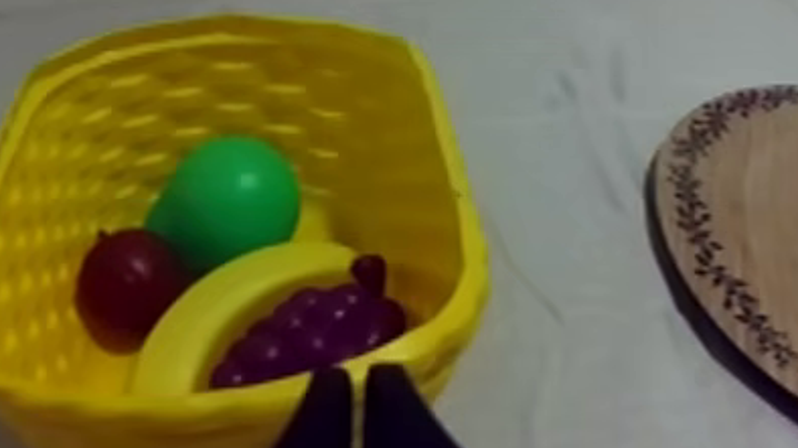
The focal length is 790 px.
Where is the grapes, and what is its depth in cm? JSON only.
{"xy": [308, 335], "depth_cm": 29.7}
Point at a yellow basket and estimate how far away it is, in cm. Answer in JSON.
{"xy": [23, 236], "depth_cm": 30.9}
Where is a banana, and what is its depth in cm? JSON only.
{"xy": [221, 321], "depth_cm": 31.8}
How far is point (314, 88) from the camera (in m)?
0.390
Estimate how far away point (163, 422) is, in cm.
20.2
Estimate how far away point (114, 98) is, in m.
0.377
